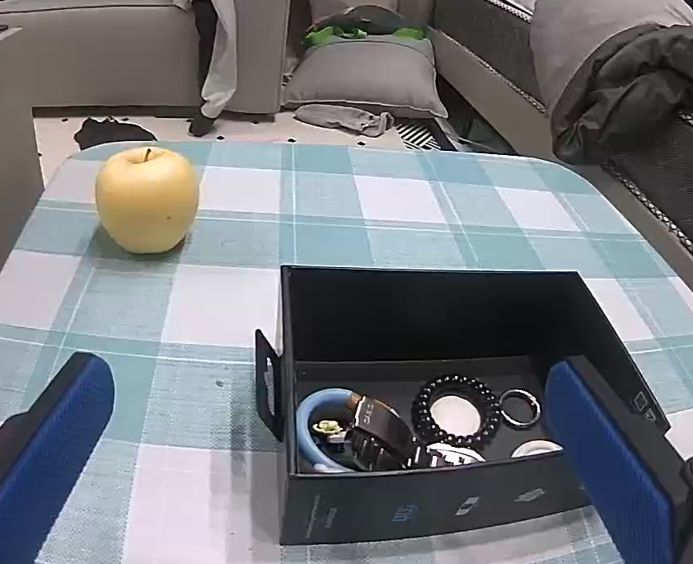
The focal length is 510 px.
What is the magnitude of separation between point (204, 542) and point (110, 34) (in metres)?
1.290

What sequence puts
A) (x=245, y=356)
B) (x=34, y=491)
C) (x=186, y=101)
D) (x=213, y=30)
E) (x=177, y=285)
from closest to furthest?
(x=34, y=491), (x=245, y=356), (x=177, y=285), (x=213, y=30), (x=186, y=101)

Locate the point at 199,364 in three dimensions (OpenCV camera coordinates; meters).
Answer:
(-0.085, 0.049, 0.284)

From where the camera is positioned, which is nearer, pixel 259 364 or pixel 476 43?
pixel 259 364

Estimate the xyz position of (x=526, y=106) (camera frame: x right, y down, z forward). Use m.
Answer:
(0.434, -0.407, 1.105)

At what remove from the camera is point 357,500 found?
0.596ft

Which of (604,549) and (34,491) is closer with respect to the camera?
(34,491)

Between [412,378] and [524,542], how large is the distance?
0.119m

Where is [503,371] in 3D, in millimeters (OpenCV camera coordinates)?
(100, 58, 310)

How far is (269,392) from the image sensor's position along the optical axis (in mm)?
209

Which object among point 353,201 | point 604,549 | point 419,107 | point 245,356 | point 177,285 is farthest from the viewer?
point 419,107

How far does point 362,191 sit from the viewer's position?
46.3 cm

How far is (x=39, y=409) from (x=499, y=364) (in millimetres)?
280

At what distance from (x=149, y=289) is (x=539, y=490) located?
10.40 inches

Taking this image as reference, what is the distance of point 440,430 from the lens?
0.868ft

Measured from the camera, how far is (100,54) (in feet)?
3.709

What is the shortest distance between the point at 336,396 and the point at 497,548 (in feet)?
0.385

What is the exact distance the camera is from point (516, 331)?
0.998 feet

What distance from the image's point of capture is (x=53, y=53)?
1.100 m

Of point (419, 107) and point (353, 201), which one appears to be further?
point (419, 107)

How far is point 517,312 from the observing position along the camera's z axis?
0.961 ft

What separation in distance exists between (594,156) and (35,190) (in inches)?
33.35

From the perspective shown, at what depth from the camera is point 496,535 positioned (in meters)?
0.225
